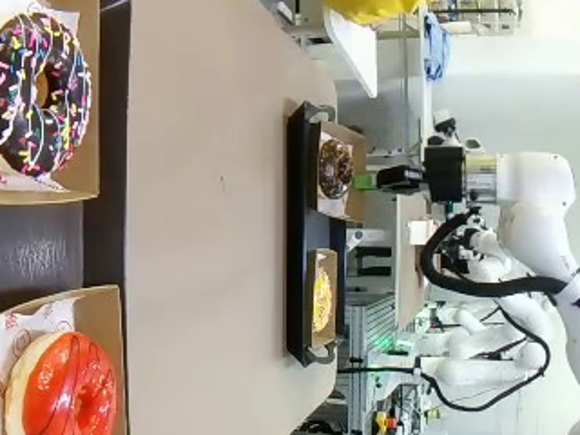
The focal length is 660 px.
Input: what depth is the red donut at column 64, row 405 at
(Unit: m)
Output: 0.358
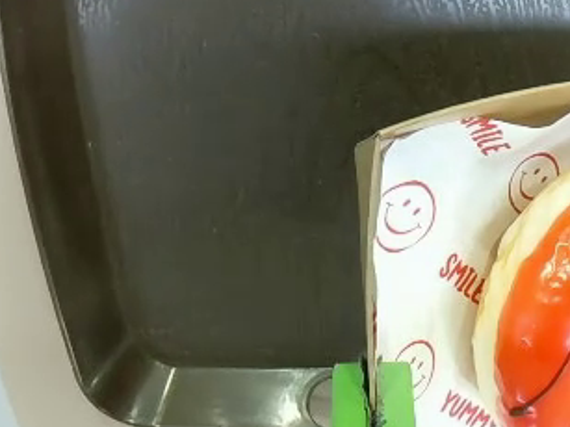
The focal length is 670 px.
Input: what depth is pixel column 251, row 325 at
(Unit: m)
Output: 0.293
